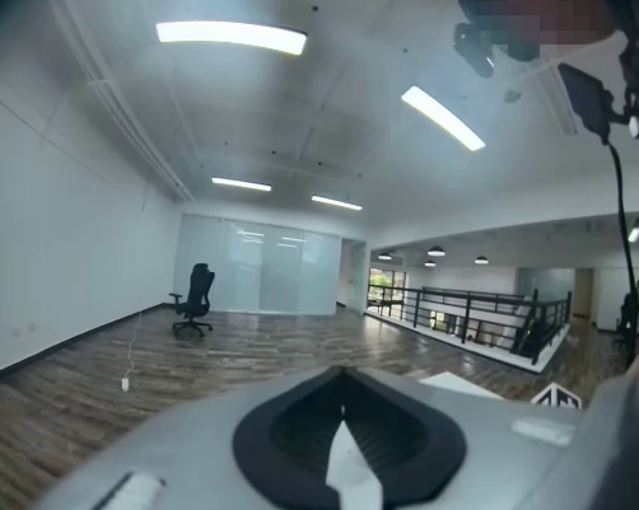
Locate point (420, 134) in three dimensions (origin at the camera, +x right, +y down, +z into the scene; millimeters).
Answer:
(1640, -2083, 2742)

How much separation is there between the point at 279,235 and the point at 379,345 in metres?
3.404

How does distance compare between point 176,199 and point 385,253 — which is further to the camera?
point 385,253

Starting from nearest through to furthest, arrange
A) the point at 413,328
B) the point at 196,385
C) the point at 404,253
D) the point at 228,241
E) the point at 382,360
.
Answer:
the point at 196,385, the point at 382,360, the point at 413,328, the point at 228,241, the point at 404,253

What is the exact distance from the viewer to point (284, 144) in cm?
356.4

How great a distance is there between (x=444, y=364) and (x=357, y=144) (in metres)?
3.949

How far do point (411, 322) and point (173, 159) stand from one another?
627.5 cm

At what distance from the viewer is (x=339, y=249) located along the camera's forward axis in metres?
5.265

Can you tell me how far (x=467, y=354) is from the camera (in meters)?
2.362

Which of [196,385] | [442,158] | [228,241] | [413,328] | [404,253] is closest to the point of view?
[196,385]

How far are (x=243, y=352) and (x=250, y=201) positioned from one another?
11.809 ft

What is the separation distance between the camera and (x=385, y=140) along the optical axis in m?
3.127

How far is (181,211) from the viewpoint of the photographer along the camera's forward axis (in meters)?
4.051

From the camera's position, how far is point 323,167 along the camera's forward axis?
419.5 cm

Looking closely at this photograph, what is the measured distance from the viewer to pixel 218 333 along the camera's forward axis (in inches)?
106.56

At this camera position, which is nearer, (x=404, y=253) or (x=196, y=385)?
(x=196, y=385)

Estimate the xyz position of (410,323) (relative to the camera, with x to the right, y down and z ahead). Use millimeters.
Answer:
(2154, 1612, 4058)

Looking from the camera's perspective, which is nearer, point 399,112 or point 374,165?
point 399,112

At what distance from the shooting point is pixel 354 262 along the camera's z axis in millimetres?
5760

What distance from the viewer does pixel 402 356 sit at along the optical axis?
92.32 inches

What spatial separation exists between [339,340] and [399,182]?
3.806 metres

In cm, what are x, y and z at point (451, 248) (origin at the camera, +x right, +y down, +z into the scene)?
(371.9, -25.5, 475.8)

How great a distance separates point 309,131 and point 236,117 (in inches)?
50.49
